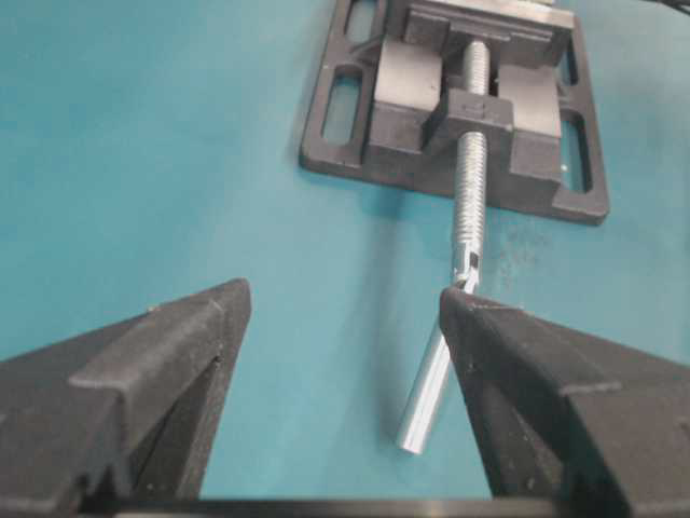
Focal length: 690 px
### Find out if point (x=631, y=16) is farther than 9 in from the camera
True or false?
true

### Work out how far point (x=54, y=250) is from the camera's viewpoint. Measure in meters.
Close to 0.313 m.

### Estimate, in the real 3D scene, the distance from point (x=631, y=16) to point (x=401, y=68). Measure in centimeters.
roughly 21.6 cm

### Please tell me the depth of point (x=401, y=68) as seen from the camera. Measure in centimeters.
The depth is 37.7 cm.

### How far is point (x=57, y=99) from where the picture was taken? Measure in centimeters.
Around 36.7 cm.

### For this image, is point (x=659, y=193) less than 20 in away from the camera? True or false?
true

